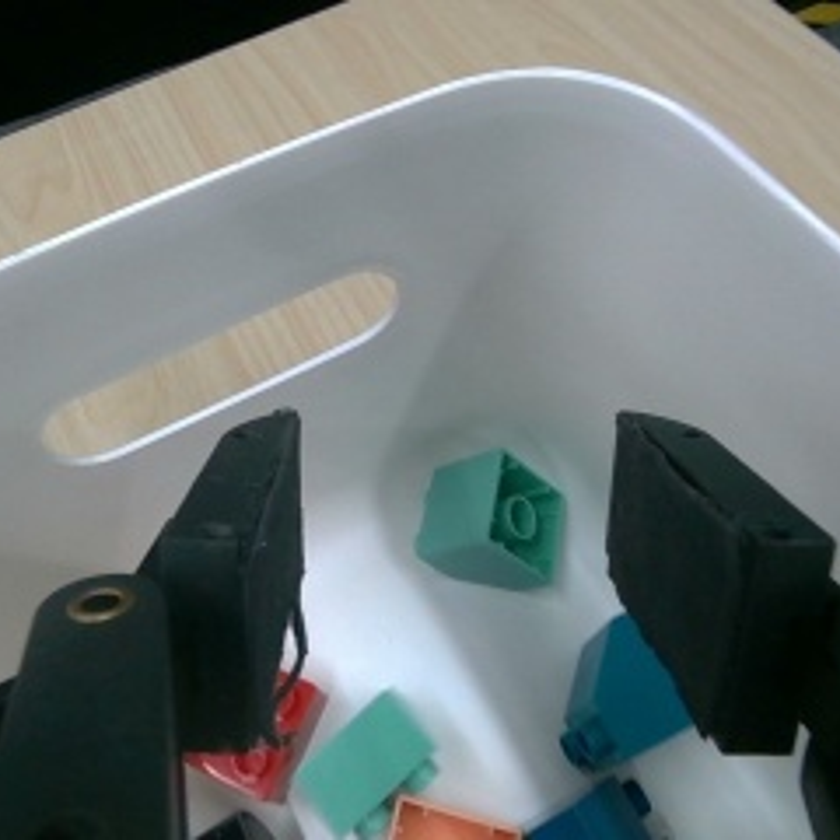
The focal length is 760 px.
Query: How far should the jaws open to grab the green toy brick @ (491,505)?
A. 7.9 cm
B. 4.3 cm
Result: B
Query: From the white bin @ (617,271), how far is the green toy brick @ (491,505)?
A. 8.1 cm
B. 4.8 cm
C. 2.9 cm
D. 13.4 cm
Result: A
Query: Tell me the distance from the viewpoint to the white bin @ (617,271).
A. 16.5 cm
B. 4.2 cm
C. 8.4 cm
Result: A
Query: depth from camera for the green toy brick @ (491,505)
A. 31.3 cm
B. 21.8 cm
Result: B
